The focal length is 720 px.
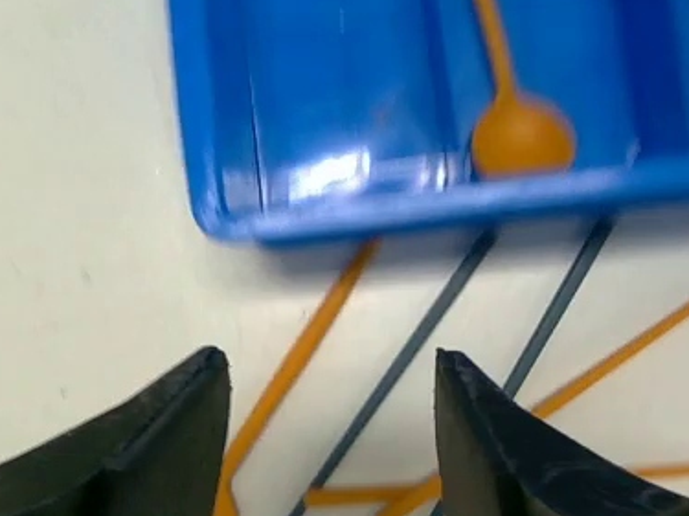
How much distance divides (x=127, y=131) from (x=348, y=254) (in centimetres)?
11.2

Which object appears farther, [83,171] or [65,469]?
[83,171]

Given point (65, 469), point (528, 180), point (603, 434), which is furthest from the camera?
point (603, 434)

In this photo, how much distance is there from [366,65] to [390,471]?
0.175m

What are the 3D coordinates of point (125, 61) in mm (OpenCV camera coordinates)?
(-97, -87, 325)

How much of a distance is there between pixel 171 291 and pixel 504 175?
5.94 inches

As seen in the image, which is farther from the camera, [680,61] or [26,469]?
[680,61]

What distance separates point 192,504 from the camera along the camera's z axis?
0.380ft

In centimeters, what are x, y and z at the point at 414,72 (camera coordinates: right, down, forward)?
(3.0, -8.0, 31.3)

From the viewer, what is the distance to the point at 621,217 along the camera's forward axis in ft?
1.018

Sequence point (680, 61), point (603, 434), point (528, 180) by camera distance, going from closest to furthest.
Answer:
point (528, 180) → point (680, 61) → point (603, 434)

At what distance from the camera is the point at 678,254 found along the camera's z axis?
0.308 m

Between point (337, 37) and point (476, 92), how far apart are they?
6.5cm

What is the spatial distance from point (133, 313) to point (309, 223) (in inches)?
4.84

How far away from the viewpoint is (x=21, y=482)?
0.079m

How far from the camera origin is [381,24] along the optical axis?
31.5cm

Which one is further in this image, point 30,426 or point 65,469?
point 30,426

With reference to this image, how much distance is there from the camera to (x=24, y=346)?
31.9cm

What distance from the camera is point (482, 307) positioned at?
310 mm

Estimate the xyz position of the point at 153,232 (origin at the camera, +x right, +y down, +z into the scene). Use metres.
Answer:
(-0.084, -0.011, 0.320)

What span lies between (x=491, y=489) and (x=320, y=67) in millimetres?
259

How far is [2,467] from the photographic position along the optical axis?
0.087 metres

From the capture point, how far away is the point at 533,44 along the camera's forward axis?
0.311m
